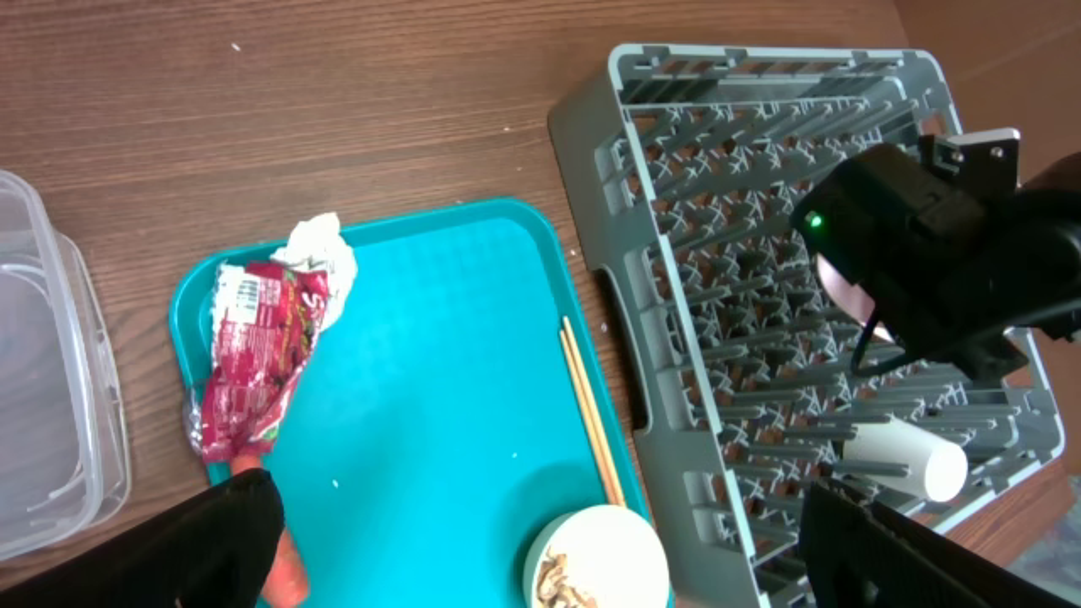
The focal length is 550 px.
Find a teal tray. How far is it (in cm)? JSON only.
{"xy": [429, 461], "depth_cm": 42.7}
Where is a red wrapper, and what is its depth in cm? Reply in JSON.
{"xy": [267, 331], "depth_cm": 37.3}
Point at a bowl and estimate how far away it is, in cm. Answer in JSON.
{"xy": [613, 564], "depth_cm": 45.7}
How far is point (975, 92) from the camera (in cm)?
78.4
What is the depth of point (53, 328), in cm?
34.6
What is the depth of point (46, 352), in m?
0.343
